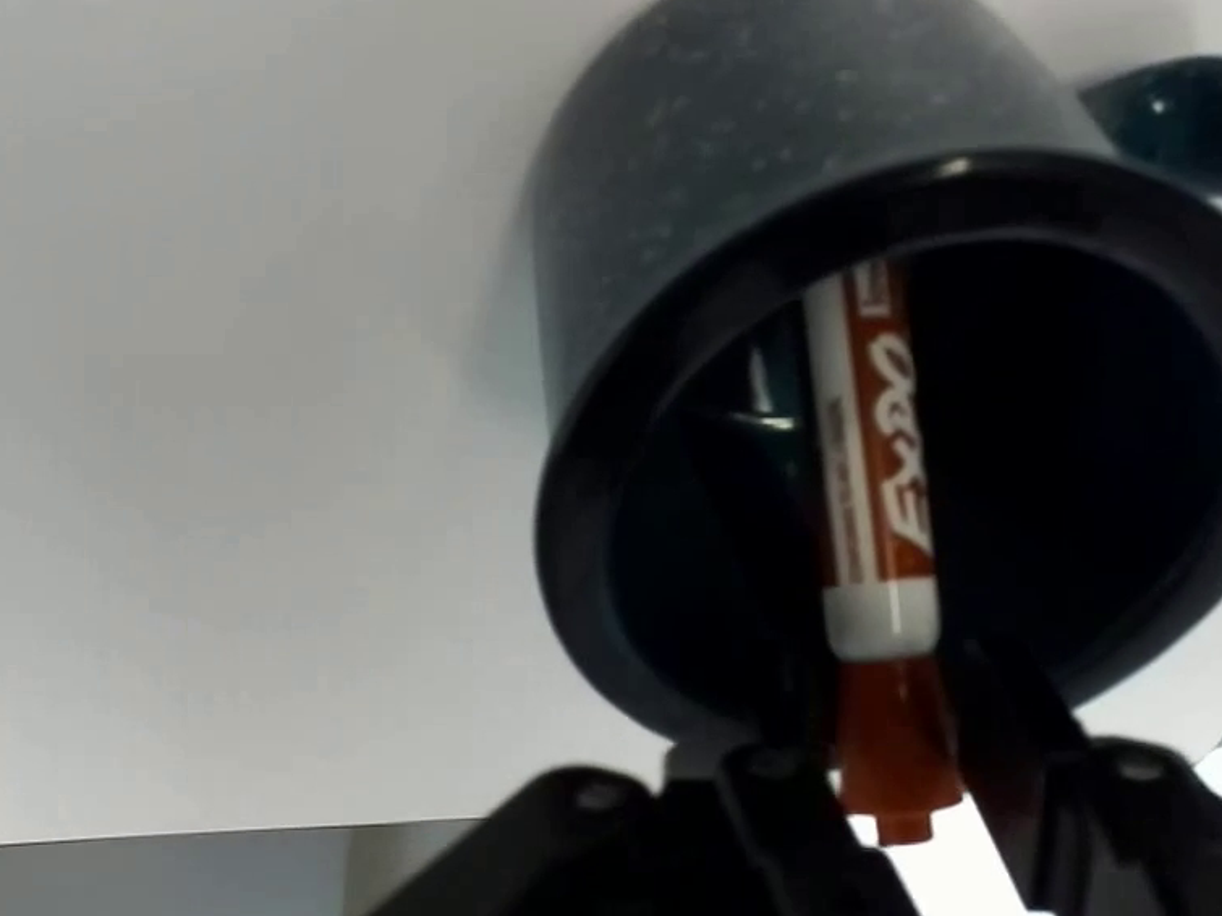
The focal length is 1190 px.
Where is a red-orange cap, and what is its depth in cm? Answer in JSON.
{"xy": [894, 730], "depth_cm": 16.8}
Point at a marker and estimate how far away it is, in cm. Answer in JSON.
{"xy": [881, 542], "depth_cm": 16.4}
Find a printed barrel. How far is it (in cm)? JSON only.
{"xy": [866, 429], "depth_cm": 16.2}
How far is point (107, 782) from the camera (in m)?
0.298
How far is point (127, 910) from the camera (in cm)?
98.4
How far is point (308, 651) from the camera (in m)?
0.273
